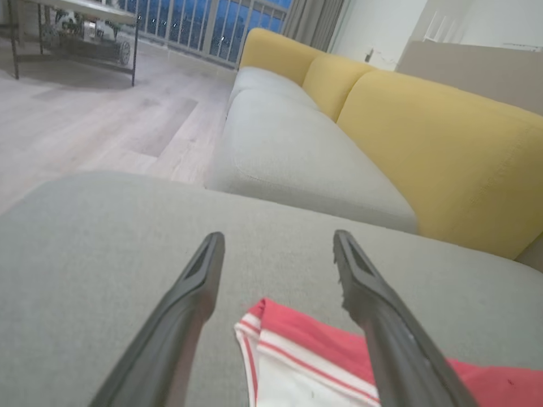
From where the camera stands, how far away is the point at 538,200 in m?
0.67

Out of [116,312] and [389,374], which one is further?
[116,312]

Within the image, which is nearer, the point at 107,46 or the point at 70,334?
the point at 70,334

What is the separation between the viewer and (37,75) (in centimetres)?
166.5

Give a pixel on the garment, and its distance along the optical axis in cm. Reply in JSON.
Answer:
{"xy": [305, 333], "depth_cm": 23.3}

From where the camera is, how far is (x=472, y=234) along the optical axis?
2.355ft

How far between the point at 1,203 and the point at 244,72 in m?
1.85

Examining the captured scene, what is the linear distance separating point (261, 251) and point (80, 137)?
1.24m

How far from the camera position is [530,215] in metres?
0.69

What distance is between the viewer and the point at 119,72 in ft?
7.53

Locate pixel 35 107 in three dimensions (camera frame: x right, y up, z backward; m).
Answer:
(-1.119, 0.458, -1.309)

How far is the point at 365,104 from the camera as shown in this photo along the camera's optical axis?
135.1cm

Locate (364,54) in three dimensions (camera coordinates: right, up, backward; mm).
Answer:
(766, 1227, -2290)

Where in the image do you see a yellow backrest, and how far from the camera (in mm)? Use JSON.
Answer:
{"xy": [452, 141], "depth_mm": 777}

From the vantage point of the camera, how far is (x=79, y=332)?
8.14 inches

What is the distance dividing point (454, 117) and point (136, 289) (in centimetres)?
92.6

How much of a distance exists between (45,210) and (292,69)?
105.47 inches

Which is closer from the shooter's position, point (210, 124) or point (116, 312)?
point (116, 312)

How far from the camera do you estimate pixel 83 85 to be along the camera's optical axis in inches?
69.48
